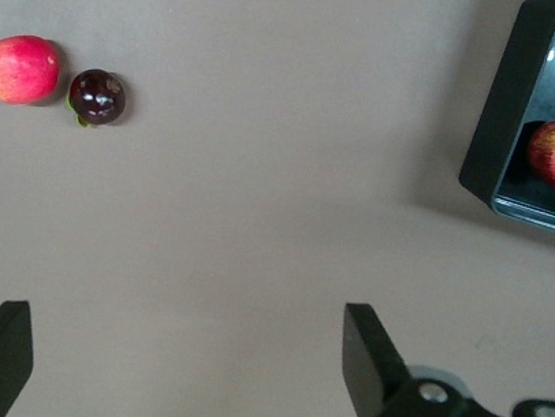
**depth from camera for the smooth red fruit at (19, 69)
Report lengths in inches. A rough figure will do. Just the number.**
21

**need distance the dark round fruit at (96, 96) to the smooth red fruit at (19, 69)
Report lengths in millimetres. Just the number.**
82

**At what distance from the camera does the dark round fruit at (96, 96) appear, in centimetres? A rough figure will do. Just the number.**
56

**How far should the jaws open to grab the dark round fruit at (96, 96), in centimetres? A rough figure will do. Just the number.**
6

